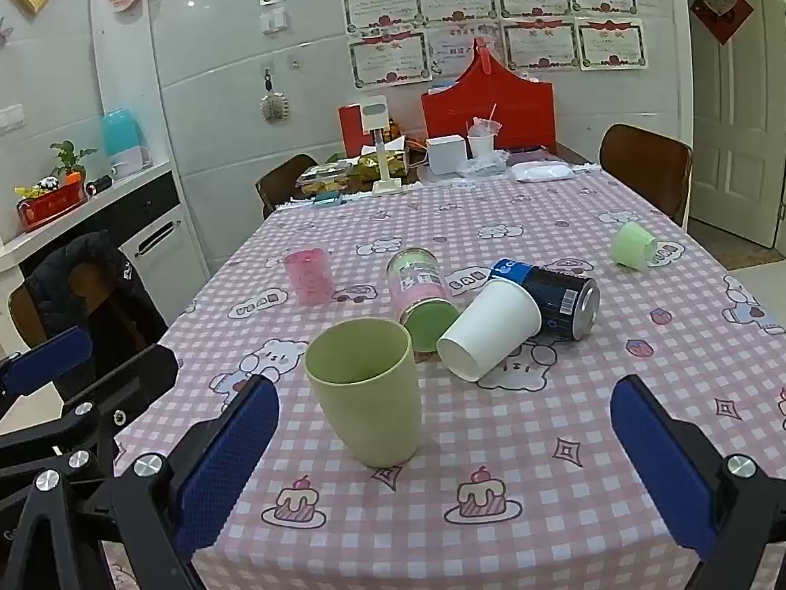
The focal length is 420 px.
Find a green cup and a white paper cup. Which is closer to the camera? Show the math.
Green cup: at (360, 366), depth ≈ 32.9 cm
White paper cup: at (503, 317), depth ≈ 38.8 cm
Compare the depths: 32.9 < 38.8
Closer to the camera: green cup
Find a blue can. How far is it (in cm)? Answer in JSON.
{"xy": [566, 299], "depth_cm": 39.6}
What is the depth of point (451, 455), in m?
0.313
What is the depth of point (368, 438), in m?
0.282
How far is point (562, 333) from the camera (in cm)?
40.8
